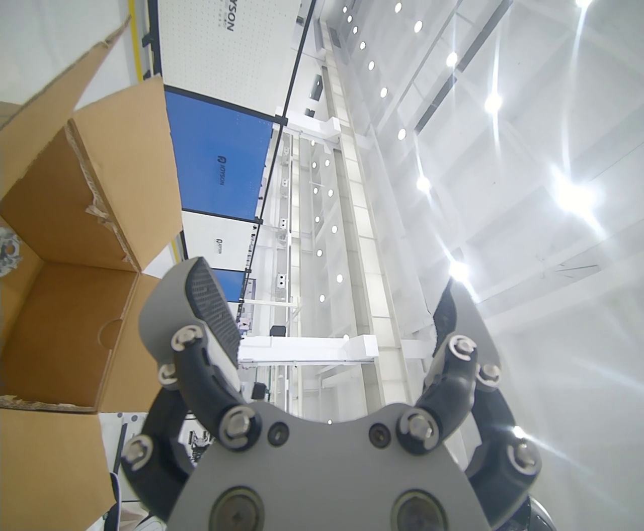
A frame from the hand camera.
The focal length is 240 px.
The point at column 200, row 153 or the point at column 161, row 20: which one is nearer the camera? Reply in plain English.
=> The point at column 161, row 20 is nearer the lens.
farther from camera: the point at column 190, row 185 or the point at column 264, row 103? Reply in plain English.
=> That would be the point at column 190, row 185.
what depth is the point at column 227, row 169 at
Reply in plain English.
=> It's 251 cm away.
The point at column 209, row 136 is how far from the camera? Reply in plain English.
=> 220 cm from the camera.
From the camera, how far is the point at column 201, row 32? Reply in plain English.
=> Around 159 cm.
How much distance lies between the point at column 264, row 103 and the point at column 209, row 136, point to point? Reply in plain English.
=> Approximately 62 cm.
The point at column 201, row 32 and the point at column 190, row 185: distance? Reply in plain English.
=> About 145 cm apart.
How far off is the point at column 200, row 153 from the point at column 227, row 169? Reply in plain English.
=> Close to 28 cm.
